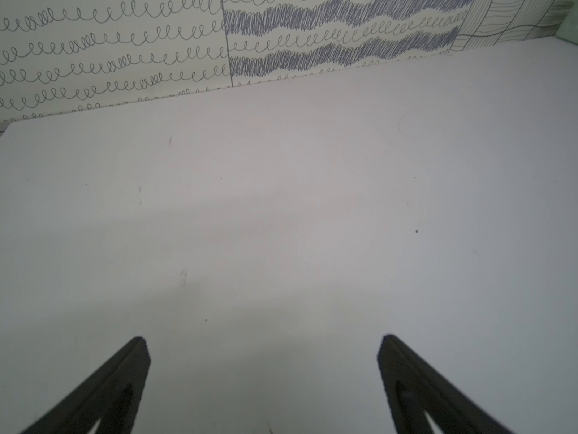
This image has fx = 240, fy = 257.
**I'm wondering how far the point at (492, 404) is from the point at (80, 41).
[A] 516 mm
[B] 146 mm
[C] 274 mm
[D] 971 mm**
[A] 516 mm

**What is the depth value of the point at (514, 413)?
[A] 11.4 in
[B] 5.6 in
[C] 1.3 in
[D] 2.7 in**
[B] 5.6 in

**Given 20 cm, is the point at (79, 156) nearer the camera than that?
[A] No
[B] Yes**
[A] No

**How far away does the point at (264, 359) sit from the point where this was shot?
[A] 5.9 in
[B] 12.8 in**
[A] 5.9 in

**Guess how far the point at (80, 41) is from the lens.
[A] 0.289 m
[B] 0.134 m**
[A] 0.289 m

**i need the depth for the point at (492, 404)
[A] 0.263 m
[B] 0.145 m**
[B] 0.145 m

